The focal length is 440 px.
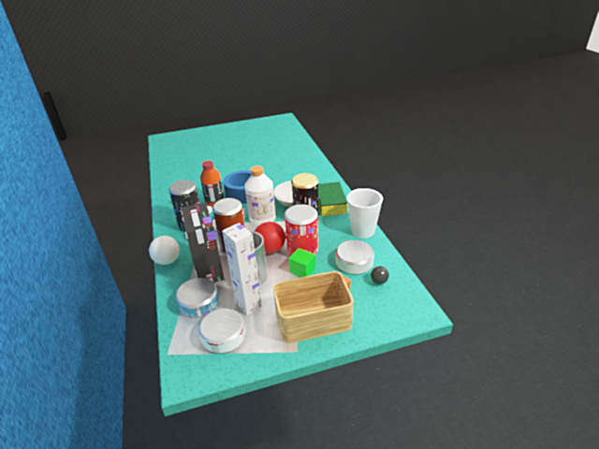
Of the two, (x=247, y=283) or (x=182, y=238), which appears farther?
(x=182, y=238)

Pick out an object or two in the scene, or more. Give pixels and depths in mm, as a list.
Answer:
- can [301,229]: 954 mm
- sponge [331,199]: 1143 mm
- box [242,267]: 812 mm
- ball [164,250]: 978 mm

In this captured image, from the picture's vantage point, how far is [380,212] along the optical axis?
2568mm

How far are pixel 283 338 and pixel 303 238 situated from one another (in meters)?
0.24

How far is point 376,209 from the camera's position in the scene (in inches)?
39.88

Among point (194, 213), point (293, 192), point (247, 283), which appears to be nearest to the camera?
point (247, 283)

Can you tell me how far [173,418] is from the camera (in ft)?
5.22

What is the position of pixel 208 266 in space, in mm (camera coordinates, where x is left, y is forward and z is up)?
(195, 931, -89)

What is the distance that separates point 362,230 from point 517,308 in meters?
1.26

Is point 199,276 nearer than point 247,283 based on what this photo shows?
No

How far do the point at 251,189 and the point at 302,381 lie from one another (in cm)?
94.0

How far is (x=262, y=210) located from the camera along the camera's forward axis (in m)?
1.10

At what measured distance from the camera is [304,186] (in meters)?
1.04

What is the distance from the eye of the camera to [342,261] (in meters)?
0.96

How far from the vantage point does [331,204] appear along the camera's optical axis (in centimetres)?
112.7

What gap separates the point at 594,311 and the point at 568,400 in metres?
0.52

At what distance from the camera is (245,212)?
46.32 inches

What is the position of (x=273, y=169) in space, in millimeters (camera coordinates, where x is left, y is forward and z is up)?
(80, 1359, 171)
